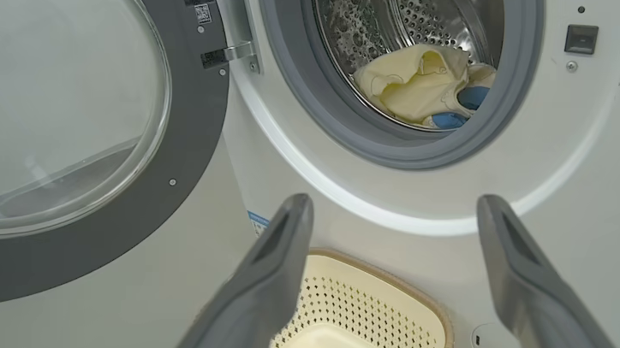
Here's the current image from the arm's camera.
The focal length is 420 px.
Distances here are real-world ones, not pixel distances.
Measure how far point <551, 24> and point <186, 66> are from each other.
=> 40.0 centimetres
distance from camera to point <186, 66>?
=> 53.3 centimetres
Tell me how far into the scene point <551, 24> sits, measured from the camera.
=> 32.0 centimetres
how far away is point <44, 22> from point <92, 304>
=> 58.3 centimetres
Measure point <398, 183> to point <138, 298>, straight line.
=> 59.6 centimetres
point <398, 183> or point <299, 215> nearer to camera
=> Point <299, 215>
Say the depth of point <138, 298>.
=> 84.6 centimetres
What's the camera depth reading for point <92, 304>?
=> 84.9 centimetres
